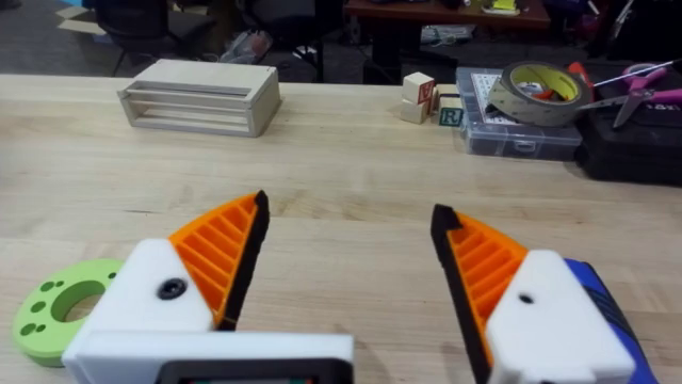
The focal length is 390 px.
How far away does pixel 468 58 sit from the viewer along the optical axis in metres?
2.868

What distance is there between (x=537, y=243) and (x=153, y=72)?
0.534 m

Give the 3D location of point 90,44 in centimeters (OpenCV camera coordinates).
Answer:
(-203.4, -113.2, 309.6)

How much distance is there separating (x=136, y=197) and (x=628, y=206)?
1.738 ft

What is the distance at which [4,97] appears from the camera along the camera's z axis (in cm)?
60.5

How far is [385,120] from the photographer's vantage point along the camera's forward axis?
55.2 cm

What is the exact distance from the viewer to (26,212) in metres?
0.407

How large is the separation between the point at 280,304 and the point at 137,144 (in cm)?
31.8

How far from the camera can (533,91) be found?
1.708ft

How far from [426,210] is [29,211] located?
1.370 feet

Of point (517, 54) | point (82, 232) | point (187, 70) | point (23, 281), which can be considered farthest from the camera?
point (517, 54)

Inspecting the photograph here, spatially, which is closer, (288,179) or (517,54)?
(288,179)

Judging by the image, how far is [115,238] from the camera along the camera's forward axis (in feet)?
1.245

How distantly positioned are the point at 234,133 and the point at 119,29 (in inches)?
73.94

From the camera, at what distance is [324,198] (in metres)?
0.424

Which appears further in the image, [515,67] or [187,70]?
[187,70]

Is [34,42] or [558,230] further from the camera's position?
[34,42]

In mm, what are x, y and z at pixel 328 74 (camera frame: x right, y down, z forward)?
(-118, -787, 2734)

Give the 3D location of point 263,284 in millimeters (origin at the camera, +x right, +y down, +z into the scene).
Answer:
(-71, 85, 340)

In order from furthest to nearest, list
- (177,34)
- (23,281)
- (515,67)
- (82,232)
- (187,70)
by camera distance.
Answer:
(177,34) → (187,70) → (515,67) → (82,232) → (23,281)

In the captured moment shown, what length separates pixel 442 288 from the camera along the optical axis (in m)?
0.337

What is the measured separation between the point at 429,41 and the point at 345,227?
2895 millimetres

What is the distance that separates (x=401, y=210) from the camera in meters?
0.411
